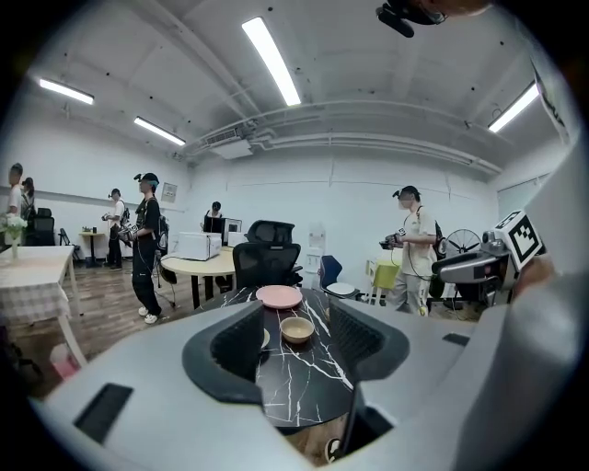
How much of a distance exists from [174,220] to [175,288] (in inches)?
109.03

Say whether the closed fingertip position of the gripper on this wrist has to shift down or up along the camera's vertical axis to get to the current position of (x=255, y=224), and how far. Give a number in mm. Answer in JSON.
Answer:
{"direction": "up", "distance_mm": 116}

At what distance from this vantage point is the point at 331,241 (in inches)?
97.40

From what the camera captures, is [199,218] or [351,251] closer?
[351,251]

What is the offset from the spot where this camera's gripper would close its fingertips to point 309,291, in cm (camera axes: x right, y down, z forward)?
(9.3, 31.5, 75.7)

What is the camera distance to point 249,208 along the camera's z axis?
3.028m

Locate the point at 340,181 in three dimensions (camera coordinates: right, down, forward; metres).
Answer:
(0.887, -1.012, 2.470)

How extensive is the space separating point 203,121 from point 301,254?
12.094 feet

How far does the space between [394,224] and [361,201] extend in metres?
0.734

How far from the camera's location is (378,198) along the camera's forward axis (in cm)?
226.8

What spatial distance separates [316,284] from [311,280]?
22.7cm

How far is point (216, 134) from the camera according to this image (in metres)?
2.335

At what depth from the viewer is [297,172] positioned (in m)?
2.727

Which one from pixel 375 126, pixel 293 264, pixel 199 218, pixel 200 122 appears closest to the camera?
pixel 293 264

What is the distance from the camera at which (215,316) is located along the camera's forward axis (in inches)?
2.40

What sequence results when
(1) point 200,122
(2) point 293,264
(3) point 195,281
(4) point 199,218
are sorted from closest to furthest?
(2) point 293,264
(3) point 195,281
(1) point 200,122
(4) point 199,218

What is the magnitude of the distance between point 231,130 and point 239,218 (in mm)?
1898

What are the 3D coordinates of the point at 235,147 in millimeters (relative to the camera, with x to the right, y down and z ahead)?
(-1303, -1933, 2646)

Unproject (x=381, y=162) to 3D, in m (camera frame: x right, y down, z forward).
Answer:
(1.691, -1.410, 2.260)

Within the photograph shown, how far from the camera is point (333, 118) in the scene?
206.7cm

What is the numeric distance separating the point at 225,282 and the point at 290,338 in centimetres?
86.0

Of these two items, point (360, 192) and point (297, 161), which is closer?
point (360, 192)

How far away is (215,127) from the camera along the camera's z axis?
2557mm

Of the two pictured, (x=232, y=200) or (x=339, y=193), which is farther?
(x=232, y=200)

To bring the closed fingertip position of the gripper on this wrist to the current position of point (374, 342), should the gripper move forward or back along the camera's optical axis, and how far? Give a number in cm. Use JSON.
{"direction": "back", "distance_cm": 6.5}

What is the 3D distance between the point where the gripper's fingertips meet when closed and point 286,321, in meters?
0.446

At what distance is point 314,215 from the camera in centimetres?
258.4
